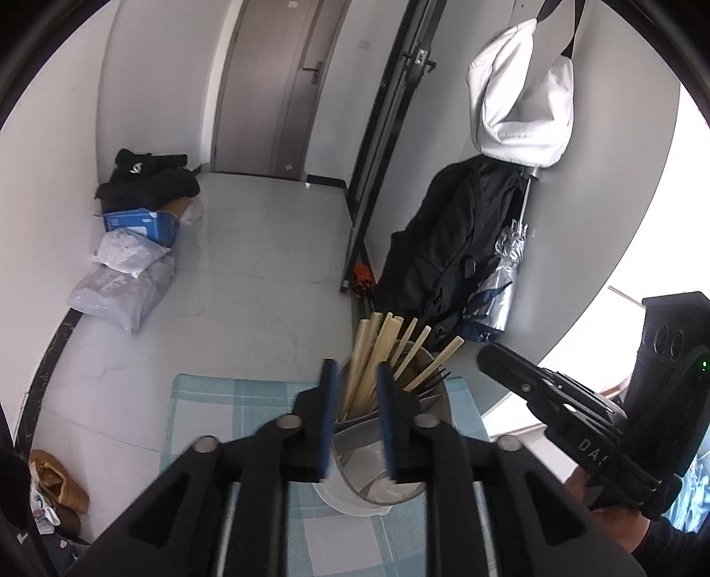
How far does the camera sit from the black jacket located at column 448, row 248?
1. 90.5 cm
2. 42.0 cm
2. 42.0 cm
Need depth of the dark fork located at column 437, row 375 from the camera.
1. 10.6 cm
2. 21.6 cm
2. 21.6 cm
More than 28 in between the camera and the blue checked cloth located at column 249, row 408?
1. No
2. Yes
1. No
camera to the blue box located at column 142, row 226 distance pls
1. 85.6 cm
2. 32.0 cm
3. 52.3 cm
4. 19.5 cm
1. 85.6 cm
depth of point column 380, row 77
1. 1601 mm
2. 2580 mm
1. 1601 mm
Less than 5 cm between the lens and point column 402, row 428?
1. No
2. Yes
1. No
